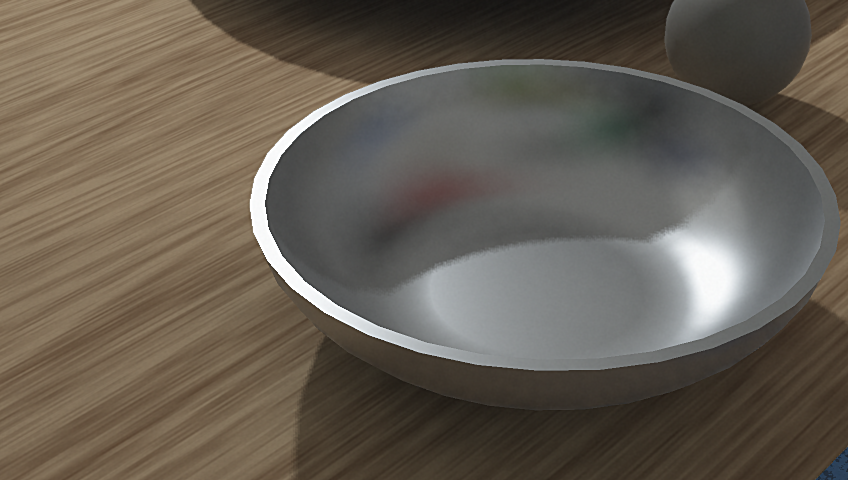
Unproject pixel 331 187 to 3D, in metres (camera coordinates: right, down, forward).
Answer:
(-0.021, -0.012, 0.296)

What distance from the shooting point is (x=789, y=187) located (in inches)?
11.03

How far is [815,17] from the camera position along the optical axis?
40.9 centimetres

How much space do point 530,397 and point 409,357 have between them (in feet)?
0.073

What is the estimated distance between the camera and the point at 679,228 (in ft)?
0.977

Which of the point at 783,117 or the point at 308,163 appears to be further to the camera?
the point at 783,117

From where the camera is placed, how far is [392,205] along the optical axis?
0.304m

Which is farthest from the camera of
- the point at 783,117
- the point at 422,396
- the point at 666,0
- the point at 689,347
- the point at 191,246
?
the point at 666,0

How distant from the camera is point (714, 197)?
0.975 feet

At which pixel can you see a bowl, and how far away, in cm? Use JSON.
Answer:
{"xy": [544, 230], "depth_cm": 30.3}

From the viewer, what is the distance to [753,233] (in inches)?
11.17

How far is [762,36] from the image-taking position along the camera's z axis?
0.335 metres

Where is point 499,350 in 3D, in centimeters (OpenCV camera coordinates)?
(1.5, 2.2, 26.6)

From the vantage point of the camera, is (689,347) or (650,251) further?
(650,251)

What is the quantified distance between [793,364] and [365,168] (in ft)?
0.345

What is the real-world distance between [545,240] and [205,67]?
13.6 centimetres

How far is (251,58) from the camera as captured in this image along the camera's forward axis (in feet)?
1.280

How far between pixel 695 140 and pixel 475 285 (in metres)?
0.064
